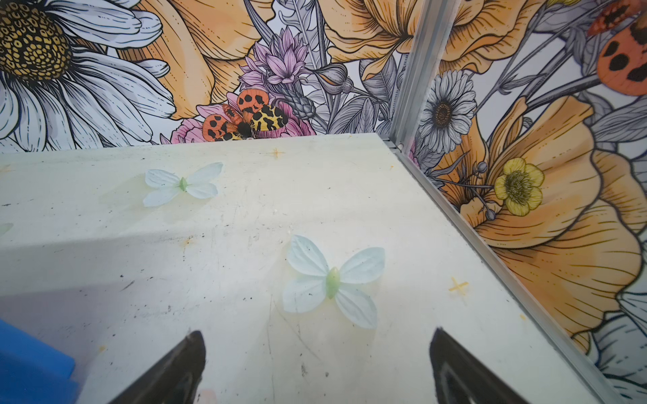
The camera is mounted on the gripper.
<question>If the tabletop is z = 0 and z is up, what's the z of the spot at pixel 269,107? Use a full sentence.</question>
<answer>The spot at pixel 269,107 is 4.1 cm above the tabletop.</answer>
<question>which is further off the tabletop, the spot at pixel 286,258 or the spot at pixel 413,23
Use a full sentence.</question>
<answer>Of the spot at pixel 286,258 and the spot at pixel 413,23, the spot at pixel 413,23 is higher.</answer>
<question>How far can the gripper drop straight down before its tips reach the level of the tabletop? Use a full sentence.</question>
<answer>To bring its tips level with the tabletop, the hand must descend 9.2 cm.</answer>
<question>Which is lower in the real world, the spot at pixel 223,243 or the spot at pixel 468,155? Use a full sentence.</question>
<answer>Of the spot at pixel 223,243 and the spot at pixel 468,155, the spot at pixel 223,243 is lower.</answer>
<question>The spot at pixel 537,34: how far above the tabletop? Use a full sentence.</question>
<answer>Relative to the tabletop, the height of the spot at pixel 537,34 is 16.6 cm.</answer>
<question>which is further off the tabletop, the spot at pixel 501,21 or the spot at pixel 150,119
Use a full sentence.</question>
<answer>Of the spot at pixel 501,21 and the spot at pixel 150,119, the spot at pixel 501,21 is higher.</answer>
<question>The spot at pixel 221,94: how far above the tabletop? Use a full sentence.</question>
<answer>Relative to the tabletop, the height of the spot at pixel 221,94 is 6.3 cm.</answer>
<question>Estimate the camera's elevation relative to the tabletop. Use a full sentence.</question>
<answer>The lens's height over the tabletop is 19.4 cm.</answer>
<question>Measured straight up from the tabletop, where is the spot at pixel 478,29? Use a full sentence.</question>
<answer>Relative to the tabletop, the height of the spot at pixel 478,29 is 16.1 cm.</answer>
